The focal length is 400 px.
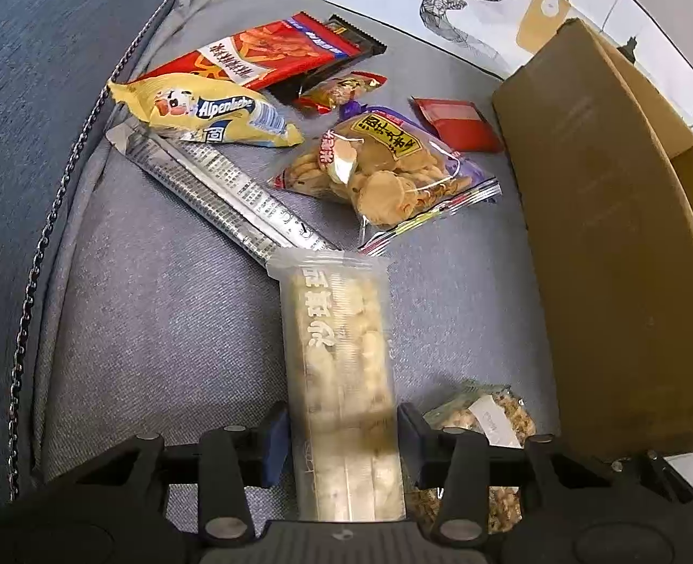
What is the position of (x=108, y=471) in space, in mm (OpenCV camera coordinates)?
(-54, 42, 71)

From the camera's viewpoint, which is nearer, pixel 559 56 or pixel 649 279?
pixel 649 279

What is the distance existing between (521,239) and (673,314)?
0.134 m

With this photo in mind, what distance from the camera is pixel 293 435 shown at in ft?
0.437

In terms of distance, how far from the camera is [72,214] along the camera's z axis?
0.149 meters

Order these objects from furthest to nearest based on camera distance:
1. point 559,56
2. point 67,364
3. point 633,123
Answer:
1. point 559,56
2. point 633,123
3. point 67,364

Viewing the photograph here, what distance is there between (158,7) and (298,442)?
27.2 cm

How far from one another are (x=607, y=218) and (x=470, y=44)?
291 millimetres

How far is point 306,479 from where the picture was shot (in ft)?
0.412

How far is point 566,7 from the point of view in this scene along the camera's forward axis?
1.322 ft

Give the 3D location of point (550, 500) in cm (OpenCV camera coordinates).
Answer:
(3.9, 4.1, 6.0)

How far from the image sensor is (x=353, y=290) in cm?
15.2

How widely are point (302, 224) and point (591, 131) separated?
0.217 metres

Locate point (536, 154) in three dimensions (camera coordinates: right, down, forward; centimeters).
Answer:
(15.4, -10.6, 28.8)

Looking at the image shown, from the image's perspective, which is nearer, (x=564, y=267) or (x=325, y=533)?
(x=325, y=533)

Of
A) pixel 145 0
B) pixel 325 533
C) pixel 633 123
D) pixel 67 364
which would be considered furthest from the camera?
pixel 633 123

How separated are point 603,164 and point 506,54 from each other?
304mm

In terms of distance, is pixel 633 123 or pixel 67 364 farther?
pixel 633 123

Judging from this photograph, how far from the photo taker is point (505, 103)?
33.1 centimetres

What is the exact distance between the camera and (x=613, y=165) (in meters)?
0.215

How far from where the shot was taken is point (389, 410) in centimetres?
13.9

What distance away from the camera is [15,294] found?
0.330ft

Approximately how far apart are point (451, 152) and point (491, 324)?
10.6 cm
